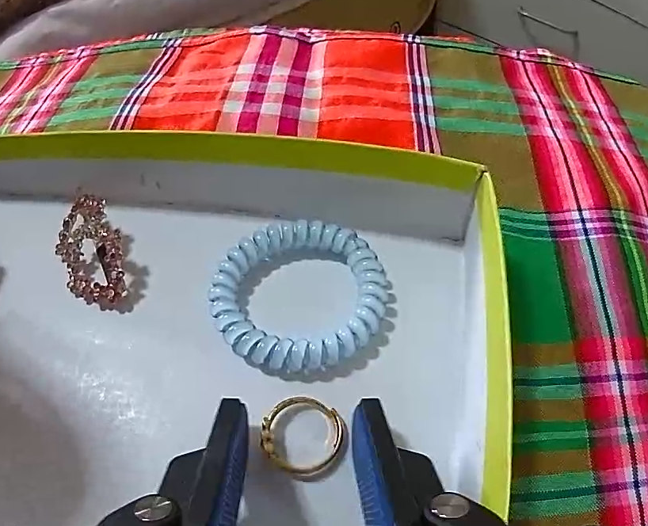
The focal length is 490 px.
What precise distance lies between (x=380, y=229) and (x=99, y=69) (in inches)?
7.46

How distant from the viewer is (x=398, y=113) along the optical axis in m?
0.208

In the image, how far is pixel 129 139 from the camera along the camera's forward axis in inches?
6.22

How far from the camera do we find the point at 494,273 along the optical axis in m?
0.126

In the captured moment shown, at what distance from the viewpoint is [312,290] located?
154 millimetres

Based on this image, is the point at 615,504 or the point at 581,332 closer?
the point at 615,504

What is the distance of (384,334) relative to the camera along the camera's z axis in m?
0.145

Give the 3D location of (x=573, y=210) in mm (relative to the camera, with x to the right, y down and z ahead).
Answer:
(101, -22, 178)

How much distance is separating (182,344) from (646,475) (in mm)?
151

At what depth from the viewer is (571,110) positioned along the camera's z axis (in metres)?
0.219

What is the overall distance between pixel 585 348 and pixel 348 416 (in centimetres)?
8.2

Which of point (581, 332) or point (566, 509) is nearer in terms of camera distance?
point (566, 509)

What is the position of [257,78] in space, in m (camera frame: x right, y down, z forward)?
(-0.030, -0.088, 0.220)

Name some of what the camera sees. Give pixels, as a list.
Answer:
- gold ring (303, 436)

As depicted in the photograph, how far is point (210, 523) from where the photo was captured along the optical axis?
7.3cm

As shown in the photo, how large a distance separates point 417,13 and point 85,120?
2.239 feet

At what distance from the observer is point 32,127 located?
0.211 meters

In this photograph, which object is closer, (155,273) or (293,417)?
(293,417)
